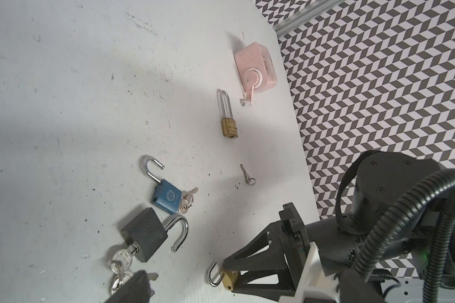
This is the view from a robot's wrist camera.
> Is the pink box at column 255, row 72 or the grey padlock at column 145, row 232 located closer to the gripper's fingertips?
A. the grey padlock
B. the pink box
A
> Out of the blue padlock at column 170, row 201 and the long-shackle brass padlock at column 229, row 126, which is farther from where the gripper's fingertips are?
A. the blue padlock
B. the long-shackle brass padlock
B
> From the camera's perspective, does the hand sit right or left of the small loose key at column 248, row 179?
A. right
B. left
B
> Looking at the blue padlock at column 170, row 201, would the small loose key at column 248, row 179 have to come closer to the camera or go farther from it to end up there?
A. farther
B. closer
B
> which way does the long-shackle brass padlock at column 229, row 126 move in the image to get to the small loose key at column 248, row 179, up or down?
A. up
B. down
B
